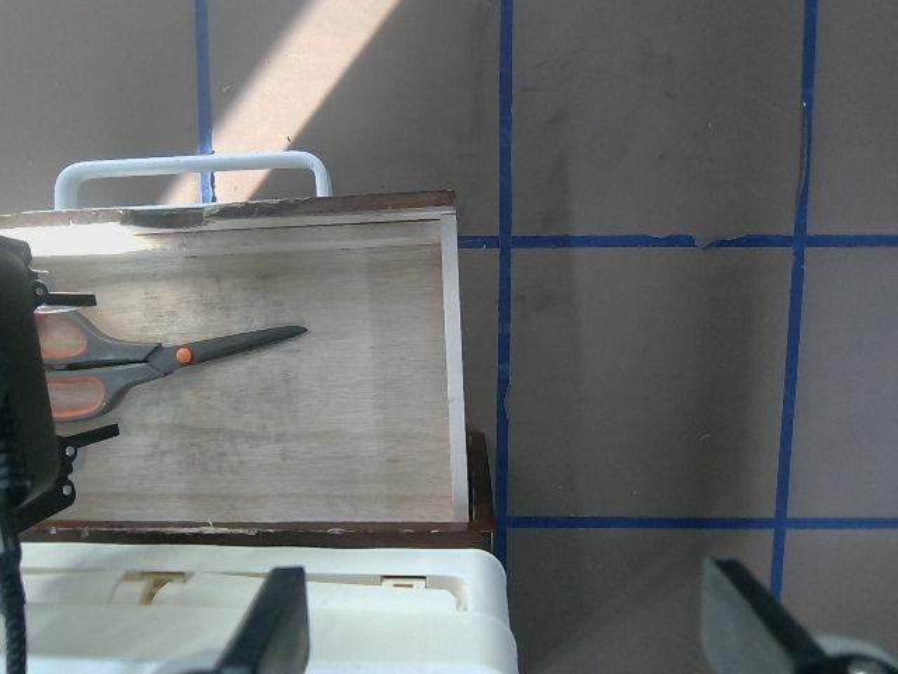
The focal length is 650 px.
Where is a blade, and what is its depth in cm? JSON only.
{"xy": [166, 358], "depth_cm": 42.2}
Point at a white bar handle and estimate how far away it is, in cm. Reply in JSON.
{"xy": [82, 172], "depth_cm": 38.9}
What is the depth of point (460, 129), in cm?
52.0
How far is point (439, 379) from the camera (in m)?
0.423
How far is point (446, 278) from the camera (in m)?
0.376
